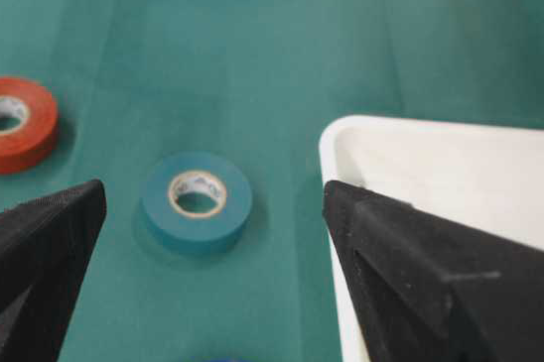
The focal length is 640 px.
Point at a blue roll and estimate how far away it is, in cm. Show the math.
Location: (211, 230)
Edge pixels: (146, 182), (245, 224)
Size in the image = √((245 - 146)² + (224 - 182)²) = 108 px
Actual size ≈ 6.7 cm
Distance from the camera = focal length · actual size / size in the image = 640 · 6.7 / 108 = 39.7 cm
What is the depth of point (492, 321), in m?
0.078
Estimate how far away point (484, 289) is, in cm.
8.4
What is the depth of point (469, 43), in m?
0.560
